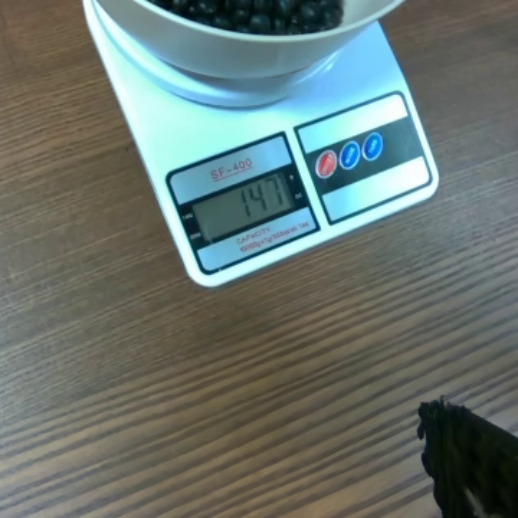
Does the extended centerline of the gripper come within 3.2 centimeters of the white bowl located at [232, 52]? no
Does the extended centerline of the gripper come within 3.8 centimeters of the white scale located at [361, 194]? no
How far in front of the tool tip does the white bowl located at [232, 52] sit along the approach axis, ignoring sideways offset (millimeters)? 117 millimeters
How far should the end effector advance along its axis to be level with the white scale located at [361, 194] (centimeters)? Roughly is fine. 17 centimeters
